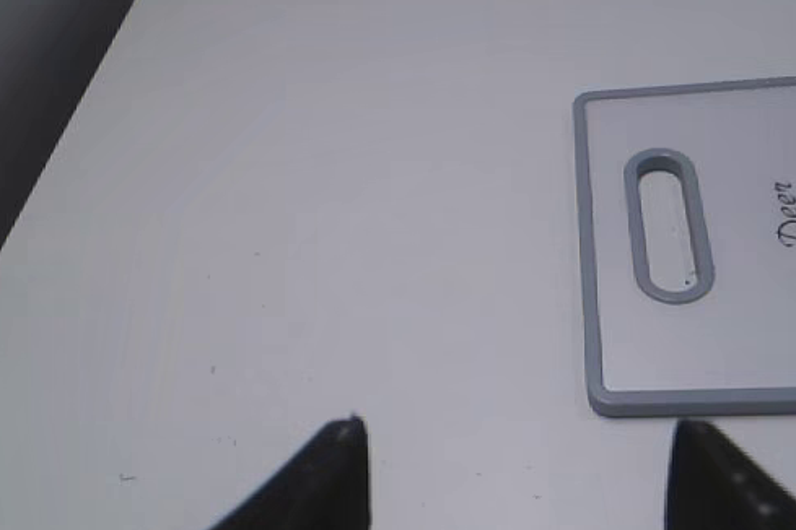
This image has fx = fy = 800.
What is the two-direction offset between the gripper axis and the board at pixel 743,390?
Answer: 106 mm to the right, 107 mm down
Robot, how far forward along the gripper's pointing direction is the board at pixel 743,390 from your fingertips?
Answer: 219 mm
